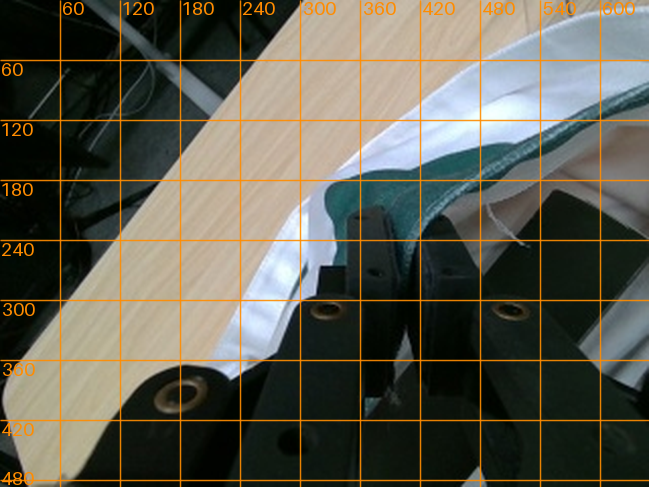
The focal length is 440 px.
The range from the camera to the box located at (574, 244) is 17.8 cm.
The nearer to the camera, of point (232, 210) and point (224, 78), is point (232, 210).
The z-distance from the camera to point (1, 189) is 164.0 cm.
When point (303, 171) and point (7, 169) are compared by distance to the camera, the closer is point (303, 171).
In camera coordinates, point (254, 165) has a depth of 37.3 cm.
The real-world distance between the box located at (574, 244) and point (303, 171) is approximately 21.4 cm.
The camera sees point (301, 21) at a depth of 40.5 cm.
